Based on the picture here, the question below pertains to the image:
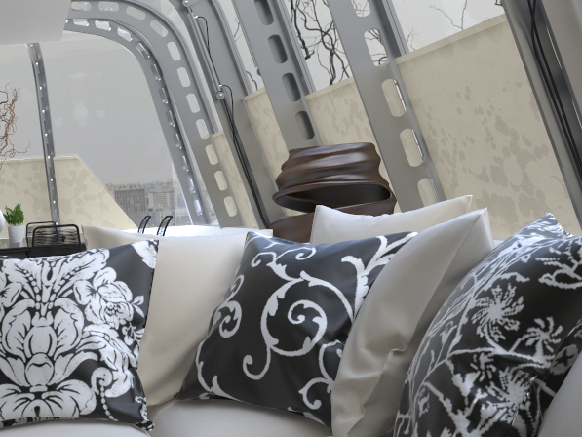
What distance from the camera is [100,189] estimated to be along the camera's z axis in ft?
36.0

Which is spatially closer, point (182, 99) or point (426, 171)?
point (426, 171)

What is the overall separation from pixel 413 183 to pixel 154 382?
9.35 feet

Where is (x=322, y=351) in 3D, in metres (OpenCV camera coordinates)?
(0.07, 0.31, 2.05)

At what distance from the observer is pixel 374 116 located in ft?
15.9

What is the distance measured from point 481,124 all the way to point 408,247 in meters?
2.56

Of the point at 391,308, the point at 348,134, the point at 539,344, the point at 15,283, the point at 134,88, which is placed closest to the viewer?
the point at 539,344

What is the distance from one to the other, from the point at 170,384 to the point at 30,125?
8994mm

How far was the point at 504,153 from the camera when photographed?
420 centimetres

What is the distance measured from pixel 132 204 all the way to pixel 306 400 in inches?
368

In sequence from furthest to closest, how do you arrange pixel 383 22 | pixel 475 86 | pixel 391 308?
pixel 383 22 → pixel 475 86 → pixel 391 308

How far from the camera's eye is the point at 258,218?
7827 mm

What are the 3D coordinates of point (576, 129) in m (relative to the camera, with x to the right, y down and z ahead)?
(1.10, -0.35, 3.42)

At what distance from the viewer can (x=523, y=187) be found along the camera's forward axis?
4.16 metres

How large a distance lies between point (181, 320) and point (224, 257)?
0.25m

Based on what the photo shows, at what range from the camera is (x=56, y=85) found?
10581mm

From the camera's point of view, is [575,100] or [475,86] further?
[475,86]

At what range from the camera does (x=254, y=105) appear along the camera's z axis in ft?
24.4

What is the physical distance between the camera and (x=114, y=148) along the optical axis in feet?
35.7

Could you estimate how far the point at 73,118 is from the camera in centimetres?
1073

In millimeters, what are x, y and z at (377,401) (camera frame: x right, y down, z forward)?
(173, 369, 1802)

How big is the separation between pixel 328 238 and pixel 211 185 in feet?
22.1

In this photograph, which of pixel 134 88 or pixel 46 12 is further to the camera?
pixel 134 88
